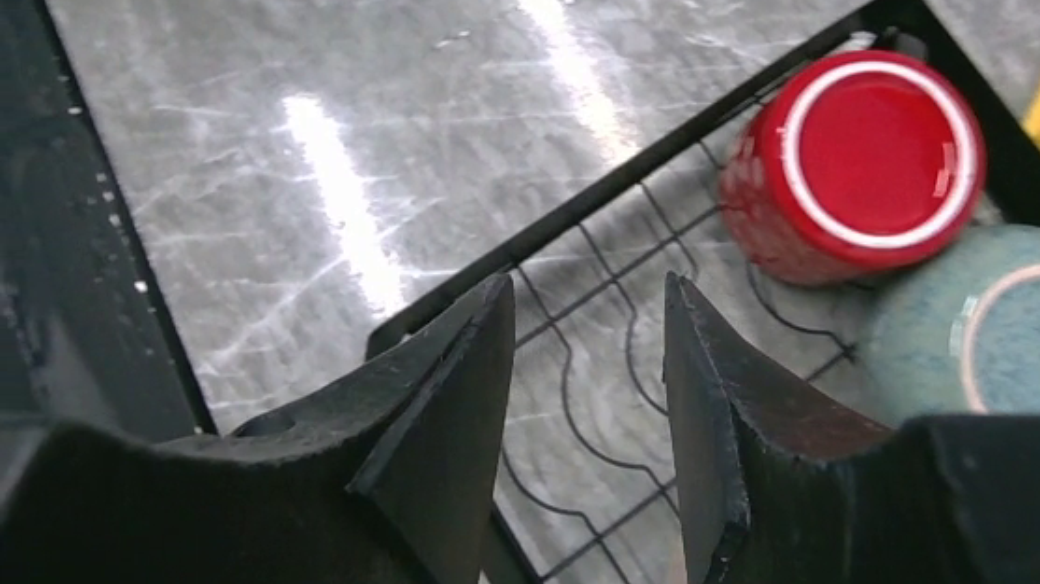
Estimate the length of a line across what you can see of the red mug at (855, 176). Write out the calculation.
True span ≈ 8.1 cm
Opposite edges: (772, 98), (937, 253)
Apparent span = √((937 − 772)² + (253 − 98)²) = 226 px
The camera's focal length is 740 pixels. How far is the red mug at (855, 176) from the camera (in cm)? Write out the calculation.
Distance = focal length × true span / apparent span = 740 × 8.1 / 226 = 26.5 cm
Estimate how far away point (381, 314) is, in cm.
36.7
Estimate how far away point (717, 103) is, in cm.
31.0
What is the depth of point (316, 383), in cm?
36.1
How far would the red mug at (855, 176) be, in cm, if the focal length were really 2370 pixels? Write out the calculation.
Distance = focal length × true span / apparent span = 2370 × 8.1 / 226 = 84.9 cm
